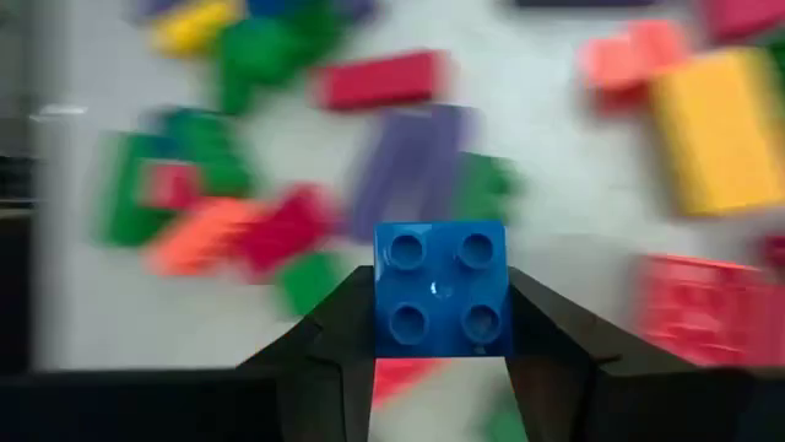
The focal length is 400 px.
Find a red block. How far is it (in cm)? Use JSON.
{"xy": [396, 80], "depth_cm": 22.7}
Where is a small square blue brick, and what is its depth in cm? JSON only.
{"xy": [439, 259], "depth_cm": 8.8}
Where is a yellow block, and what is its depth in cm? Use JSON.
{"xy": [718, 112], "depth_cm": 15.1}
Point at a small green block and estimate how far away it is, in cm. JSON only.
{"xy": [307, 278], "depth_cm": 21.7}
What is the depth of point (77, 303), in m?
0.344
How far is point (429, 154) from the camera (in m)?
0.214
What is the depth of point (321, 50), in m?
0.248
